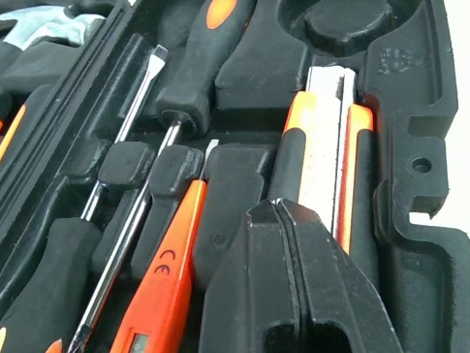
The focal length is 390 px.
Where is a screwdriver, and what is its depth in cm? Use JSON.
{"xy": [144, 347], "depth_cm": 9.2}
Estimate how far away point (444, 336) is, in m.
0.079
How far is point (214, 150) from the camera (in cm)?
12.7
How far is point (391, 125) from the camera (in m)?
0.108
